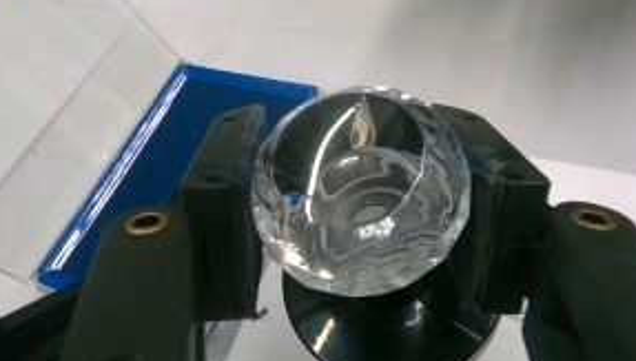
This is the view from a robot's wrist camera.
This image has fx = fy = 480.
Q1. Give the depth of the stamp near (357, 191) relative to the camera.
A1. 9.0 centimeters

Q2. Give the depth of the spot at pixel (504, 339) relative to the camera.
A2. 17.9 centimeters

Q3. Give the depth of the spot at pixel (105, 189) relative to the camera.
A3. 22.9 centimeters

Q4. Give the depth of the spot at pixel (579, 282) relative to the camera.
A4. 6.5 centimeters

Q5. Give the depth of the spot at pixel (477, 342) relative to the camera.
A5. 10.3 centimeters

